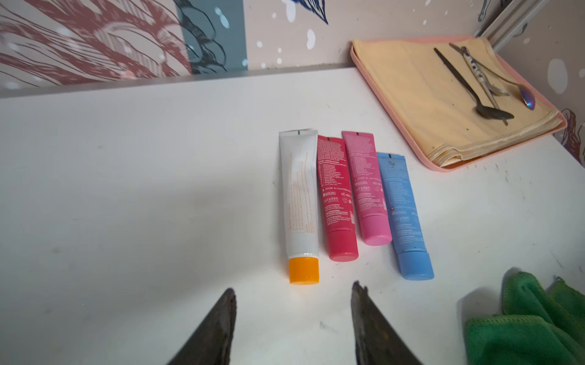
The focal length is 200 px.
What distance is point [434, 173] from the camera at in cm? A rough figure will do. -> About 29 centimeters from the camera.
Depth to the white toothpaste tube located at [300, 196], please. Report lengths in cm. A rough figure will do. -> That's 21 centimeters.
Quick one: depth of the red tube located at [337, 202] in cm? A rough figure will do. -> 22 centimeters.
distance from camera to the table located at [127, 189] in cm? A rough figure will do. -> Estimated at 21 centimeters.
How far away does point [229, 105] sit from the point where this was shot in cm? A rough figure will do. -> 28 centimeters, roughly.
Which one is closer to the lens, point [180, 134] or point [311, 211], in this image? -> Pretty sure it's point [311, 211].
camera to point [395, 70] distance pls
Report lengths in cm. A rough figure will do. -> It's roughly 37 centimeters from the lens.
